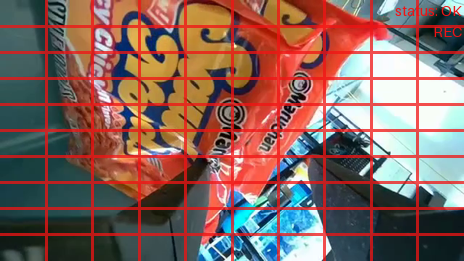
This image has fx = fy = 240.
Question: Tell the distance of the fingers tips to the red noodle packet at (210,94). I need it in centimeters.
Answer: Approximately 4.0 cm.

